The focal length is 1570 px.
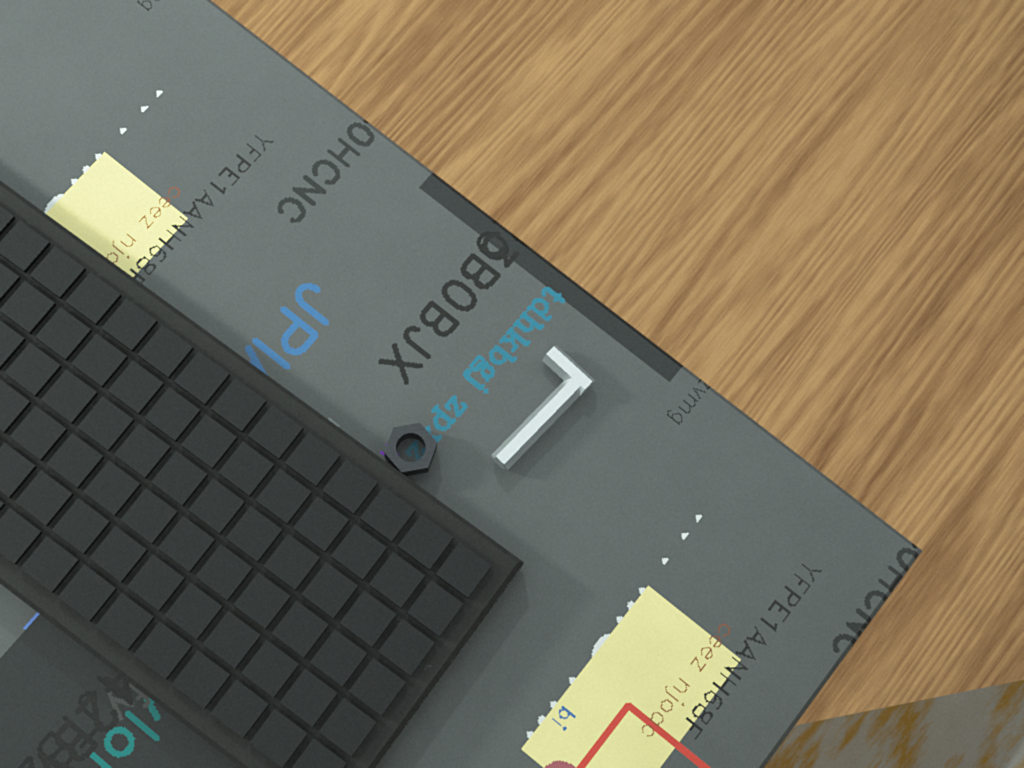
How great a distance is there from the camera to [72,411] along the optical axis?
63.3 cm

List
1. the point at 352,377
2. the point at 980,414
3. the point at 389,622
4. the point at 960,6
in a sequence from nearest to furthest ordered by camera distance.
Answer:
the point at 389,622 < the point at 352,377 < the point at 980,414 < the point at 960,6

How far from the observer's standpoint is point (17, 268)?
65.1 centimetres

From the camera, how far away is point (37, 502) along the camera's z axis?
623mm

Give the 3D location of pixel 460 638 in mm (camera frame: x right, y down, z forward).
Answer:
(-20, 101, 621)

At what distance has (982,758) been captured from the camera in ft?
2.33

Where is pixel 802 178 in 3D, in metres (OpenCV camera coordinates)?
(0.319, -0.226, 1.720)

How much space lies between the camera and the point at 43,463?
630 mm

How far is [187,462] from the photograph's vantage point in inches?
24.82

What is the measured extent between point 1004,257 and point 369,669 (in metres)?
1.27

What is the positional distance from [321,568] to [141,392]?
104mm

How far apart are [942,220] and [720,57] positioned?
1.000 ft

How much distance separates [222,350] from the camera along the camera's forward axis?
2.120 feet

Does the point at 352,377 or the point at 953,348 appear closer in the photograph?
the point at 352,377

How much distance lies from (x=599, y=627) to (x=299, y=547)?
0.13 meters

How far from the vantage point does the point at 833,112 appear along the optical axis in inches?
68.60

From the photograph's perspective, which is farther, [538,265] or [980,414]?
[980,414]
